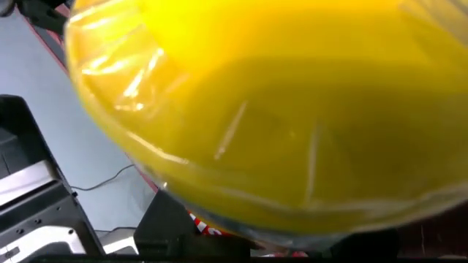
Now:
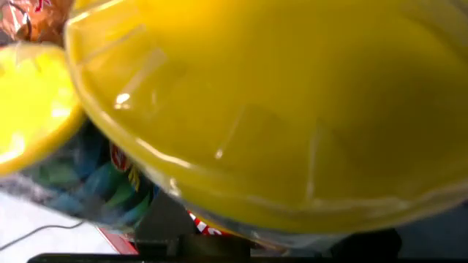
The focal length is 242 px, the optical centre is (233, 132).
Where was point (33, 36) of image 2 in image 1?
out of view
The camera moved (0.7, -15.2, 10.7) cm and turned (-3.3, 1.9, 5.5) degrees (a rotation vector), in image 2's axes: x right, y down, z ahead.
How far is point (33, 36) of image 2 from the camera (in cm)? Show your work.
In image 1: out of view, so can't triangulate
Depth by eye ≈ 35.6 cm
